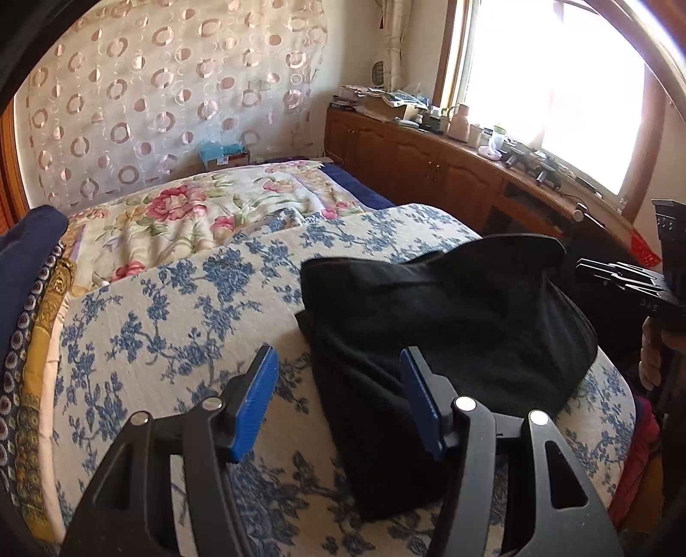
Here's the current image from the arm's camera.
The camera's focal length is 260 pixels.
Weighing the spot at pixel (145, 225) against the blue-flowered blanket at pixel (180, 309) for camera distance, the nearer is the blue-flowered blanket at pixel (180, 309).
The depth of the spot at pixel (325, 178) is 45.1 inches.
The spot at pixel (200, 332) is at a depth of 7.3 inches.
The distance between the lens and the spot at pixel (404, 321) is 6.5 inches.
Of the spot at pixel (253, 427) and the spot at pixel (543, 151), the one sitting further away is the spot at pixel (543, 151).
The camera's distance to the spot at pixel (534, 139) comes out to 42.1 inches.
Between the spot at pixel (145, 225) and the blue-flowered blanket at pixel (180, 309), the distance is 31.5 inches.
